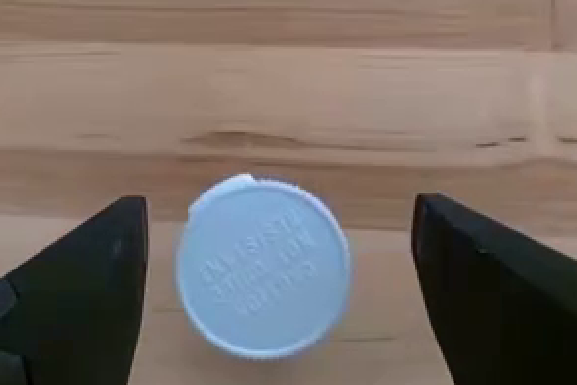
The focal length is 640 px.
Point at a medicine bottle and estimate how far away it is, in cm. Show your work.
Pixel: (263, 263)
Edges: (244, 358), (282, 183)
Size in pixels = √((282 - 244)² + (358 - 183)²) = 179 px
Physical size ≈ 2.6 cm
Depth = focal length × physical size / size in pixels = 640 × 2.6 / 179 = 9.3 cm
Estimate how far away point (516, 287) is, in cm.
7.4
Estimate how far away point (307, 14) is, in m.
0.162
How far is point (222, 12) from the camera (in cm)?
16.3
